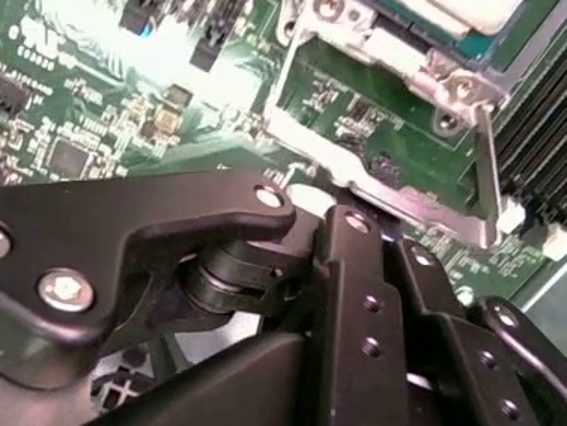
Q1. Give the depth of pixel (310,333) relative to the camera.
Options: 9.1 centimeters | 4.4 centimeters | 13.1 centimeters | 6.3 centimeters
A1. 9.1 centimeters

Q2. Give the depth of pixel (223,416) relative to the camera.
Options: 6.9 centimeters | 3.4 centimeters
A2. 6.9 centimeters

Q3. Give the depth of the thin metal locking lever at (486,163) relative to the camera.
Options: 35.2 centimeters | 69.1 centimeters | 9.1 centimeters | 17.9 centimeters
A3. 17.9 centimeters

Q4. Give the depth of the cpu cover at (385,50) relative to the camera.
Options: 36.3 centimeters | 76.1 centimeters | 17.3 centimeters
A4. 17.3 centimeters

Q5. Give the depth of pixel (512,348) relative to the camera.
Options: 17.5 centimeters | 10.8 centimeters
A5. 10.8 centimeters

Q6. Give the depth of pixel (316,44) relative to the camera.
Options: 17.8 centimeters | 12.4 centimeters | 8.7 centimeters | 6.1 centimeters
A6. 17.8 centimeters

